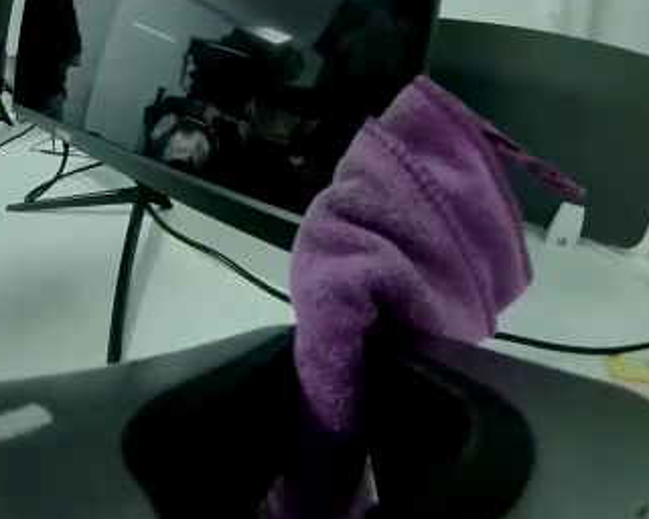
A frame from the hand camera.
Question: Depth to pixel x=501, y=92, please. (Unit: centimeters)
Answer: 29.3 cm.

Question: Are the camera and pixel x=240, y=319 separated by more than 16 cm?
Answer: Yes.

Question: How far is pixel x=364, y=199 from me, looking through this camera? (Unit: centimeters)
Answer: 10.0 cm.

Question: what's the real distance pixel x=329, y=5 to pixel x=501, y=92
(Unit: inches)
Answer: 12.2 in.

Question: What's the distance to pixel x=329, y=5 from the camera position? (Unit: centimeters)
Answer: 8.8 cm.

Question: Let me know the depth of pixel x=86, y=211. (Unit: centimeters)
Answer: 33.3 cm.

